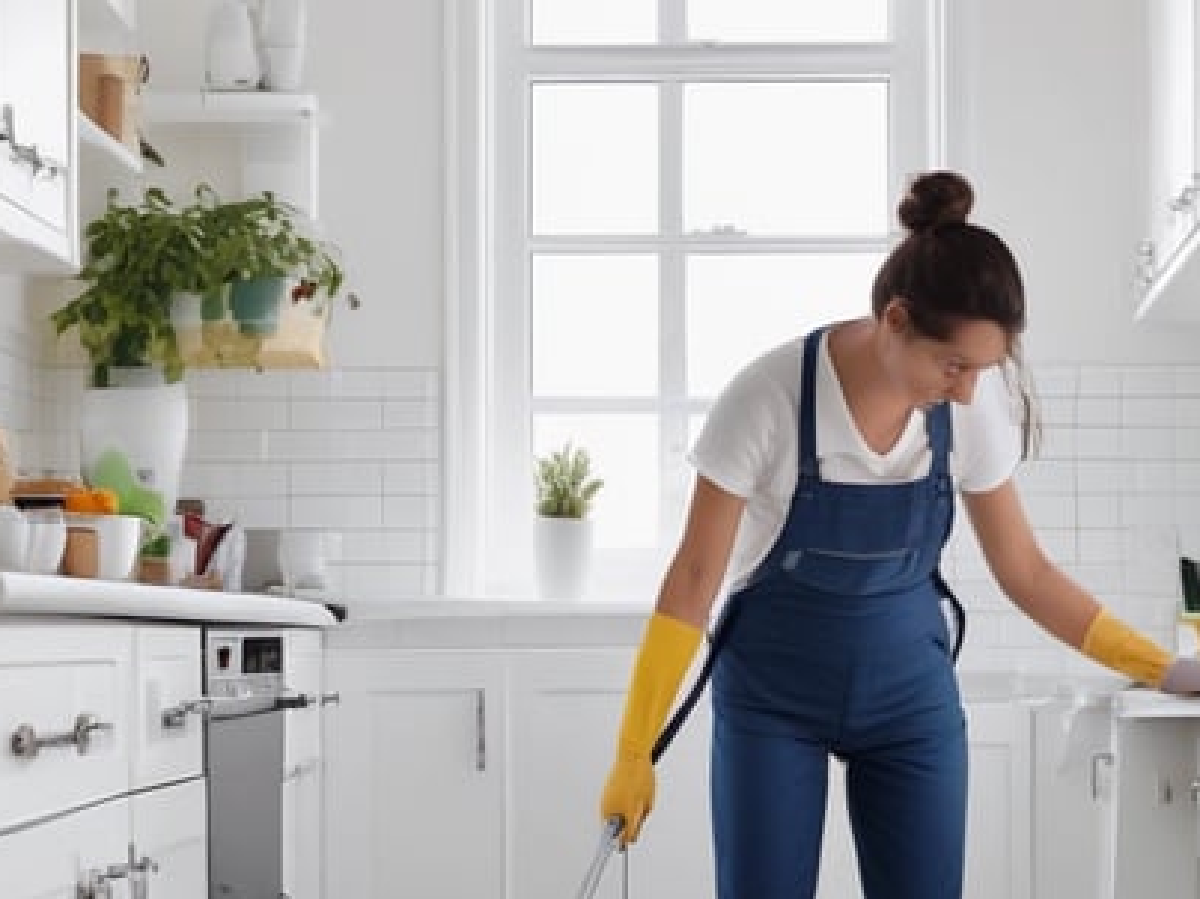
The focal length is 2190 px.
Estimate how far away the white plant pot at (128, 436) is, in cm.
389.3
